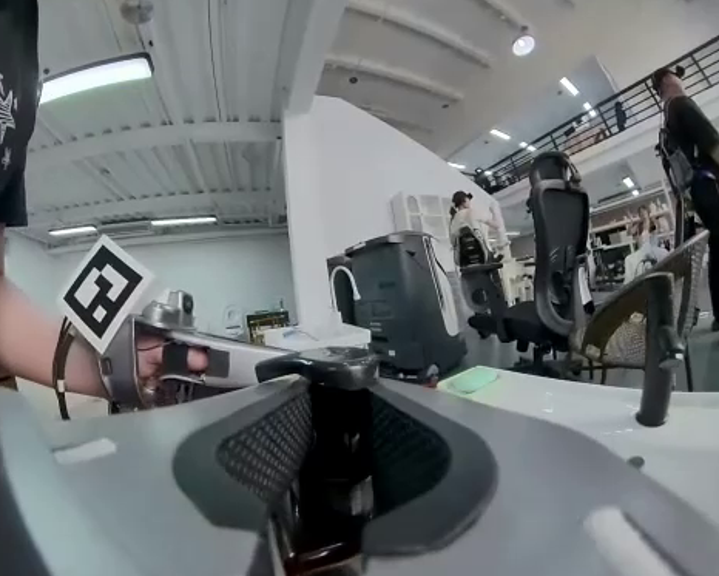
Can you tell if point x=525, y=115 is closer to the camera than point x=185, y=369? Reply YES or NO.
NO
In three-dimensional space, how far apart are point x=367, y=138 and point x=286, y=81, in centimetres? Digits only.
176
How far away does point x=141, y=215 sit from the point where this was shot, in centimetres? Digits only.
325
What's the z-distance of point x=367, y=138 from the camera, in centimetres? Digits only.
299
